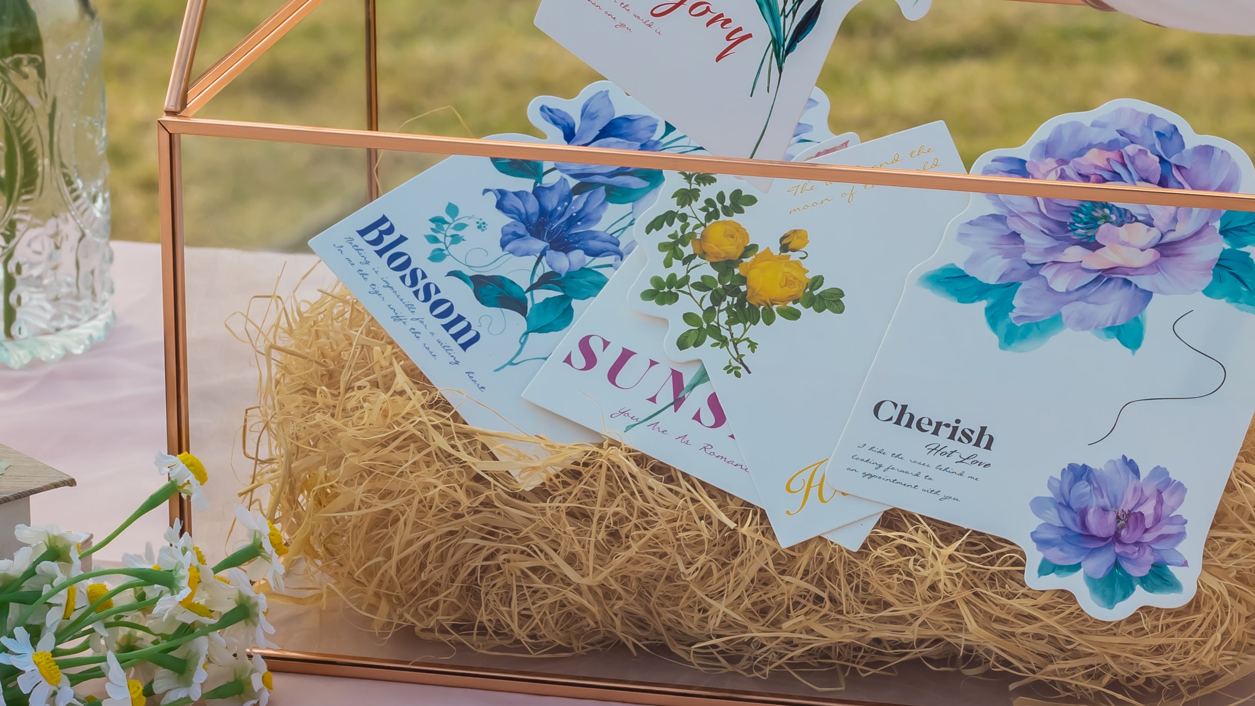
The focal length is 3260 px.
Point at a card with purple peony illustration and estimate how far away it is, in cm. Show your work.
Location: (1081, 357)
Endpoints: (999, 533), (1193, 131)
Apparent size = √((1193 - 999)² + (533 - 131)²) = 446 px
Real size ≈ 9.9 cm
Distance from the camera = focal length × real size / apparent size = 3260 × 9.9 / 446 = 72.4 cm
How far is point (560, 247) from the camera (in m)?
0.743
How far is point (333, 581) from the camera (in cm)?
75.4
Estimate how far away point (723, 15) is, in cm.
73.7
